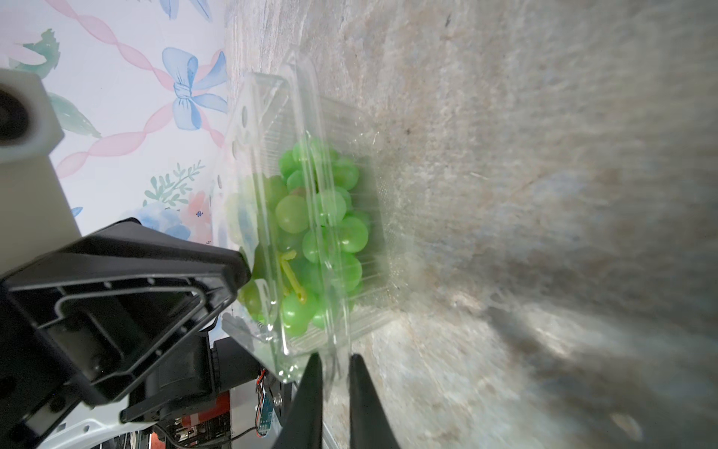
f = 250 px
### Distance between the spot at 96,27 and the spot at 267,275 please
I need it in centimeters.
62.2 centimeters.

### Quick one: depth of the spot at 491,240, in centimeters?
10.0 centimeters.

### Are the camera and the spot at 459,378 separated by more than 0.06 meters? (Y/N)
Y.

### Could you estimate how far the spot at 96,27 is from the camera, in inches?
17.7 inches.

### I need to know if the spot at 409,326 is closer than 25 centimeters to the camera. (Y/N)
Y.

